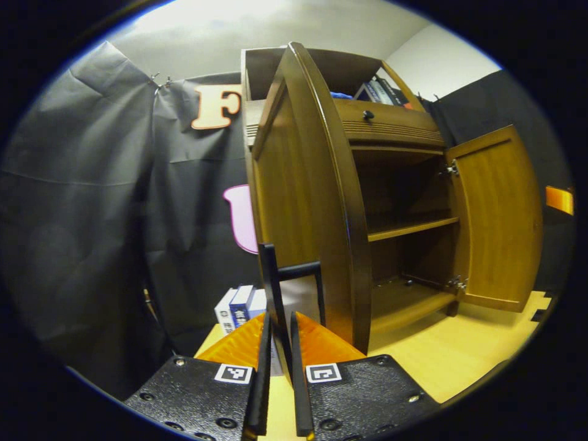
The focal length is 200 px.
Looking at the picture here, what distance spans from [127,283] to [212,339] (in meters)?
0.365

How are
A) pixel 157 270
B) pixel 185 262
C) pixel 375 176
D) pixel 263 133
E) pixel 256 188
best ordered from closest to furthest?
pixel 263 133 → pixel 256 188 → pixel 157 270 → pixel 185 262 → pixel 375 176

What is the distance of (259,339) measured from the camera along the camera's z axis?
9.2cm

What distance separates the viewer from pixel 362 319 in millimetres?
114

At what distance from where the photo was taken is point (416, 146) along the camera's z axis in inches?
15.72

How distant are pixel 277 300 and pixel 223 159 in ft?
2.347

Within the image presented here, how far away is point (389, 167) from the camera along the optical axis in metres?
0.576

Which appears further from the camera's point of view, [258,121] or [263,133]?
[258,121]

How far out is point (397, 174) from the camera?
0.685 metres

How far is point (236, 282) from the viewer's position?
0.671 meters

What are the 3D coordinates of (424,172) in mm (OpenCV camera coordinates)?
(436, -181, 528)

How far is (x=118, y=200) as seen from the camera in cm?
36.5

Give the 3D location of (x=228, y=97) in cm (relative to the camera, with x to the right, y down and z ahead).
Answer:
(-29.1, -65.3, 70.0)

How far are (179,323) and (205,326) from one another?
4.56 inches

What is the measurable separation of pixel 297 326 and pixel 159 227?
1.934 ft

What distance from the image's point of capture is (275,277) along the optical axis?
4.60 inches

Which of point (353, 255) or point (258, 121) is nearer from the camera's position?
point (353, 255)

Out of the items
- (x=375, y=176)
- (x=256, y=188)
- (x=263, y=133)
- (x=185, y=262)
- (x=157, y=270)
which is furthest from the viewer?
(x=375, y=176)

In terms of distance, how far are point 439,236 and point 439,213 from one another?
3.50 inches

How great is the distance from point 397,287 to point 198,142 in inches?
40.18

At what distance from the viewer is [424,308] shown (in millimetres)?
438

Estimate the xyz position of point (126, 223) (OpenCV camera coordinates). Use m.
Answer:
(-0.452, 0.006, 0.388)

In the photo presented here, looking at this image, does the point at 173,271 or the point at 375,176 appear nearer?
the point at 173,271
